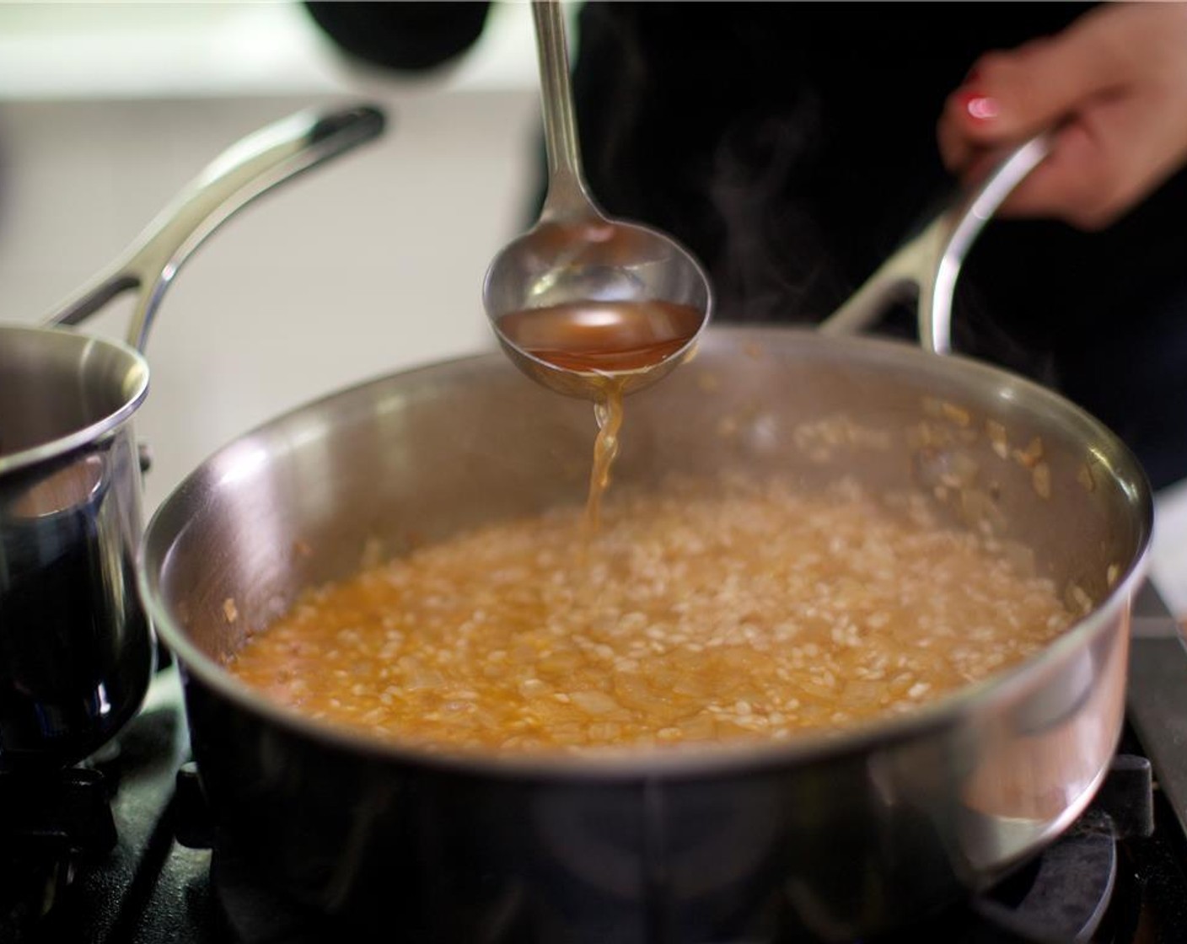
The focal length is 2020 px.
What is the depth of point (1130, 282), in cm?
85.9
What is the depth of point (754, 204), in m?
0.898
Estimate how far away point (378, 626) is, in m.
0.768
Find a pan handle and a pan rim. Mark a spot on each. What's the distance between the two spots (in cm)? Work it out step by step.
Pan handle: pixel (216, 206), depth ≈ 72.4 cm
Pan rim: pixel (663, 760), depth ≈ 50.6 cm
Offset in the image plane ≈ 22.7 cm
Depth offset = 72.4 − 50.6 = 21.8 cm
Distance = √(offset in the image plane² + depth offset²) = √(22.7² + 21.8²) = 31.5 cm
